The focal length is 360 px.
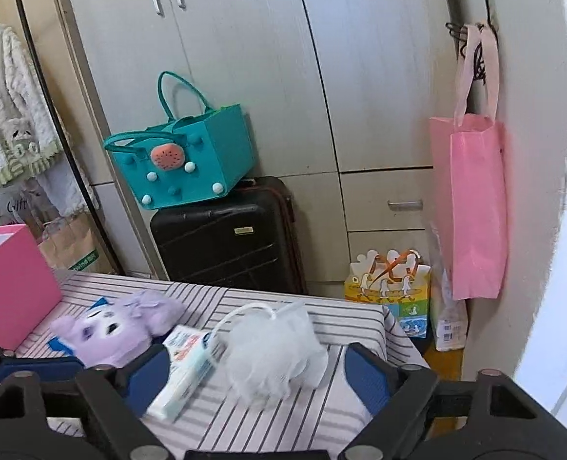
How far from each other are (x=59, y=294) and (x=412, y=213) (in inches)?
35.15

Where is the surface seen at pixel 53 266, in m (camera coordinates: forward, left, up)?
(1.177, 0.870, -0.118)

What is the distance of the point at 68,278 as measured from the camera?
1.436 ft

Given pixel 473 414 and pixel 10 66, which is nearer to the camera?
pixel 473 414

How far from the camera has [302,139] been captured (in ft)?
3.166

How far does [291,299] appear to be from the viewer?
324 millimetres

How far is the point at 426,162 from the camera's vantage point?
0.908 metres

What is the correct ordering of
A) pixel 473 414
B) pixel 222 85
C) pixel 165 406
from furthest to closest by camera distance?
1. pixel 222 85
2. pixel 165 406
3. pixel 473 414

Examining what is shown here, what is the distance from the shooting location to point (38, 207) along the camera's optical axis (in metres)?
1.479

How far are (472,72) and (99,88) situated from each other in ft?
3.465

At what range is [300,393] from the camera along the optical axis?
23.2 cm

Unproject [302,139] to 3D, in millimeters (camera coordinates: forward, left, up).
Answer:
(963, -52, 245)

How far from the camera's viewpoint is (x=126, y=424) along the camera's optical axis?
2.32 inches

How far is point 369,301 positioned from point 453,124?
56.5 cm

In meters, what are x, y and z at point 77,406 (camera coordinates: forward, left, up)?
(0.073, 0.052, -0.044)

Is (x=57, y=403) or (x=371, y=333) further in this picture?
(x=371, y=333)

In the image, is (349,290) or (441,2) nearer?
(441,2)

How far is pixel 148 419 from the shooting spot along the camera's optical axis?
22.7cm

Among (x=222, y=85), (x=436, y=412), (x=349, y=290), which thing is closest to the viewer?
(x=436, y=412)

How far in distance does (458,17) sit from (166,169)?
81.7 centimetres

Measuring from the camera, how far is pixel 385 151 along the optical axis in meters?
0.925

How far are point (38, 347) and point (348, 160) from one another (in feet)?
2.766

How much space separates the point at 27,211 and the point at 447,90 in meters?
1.837
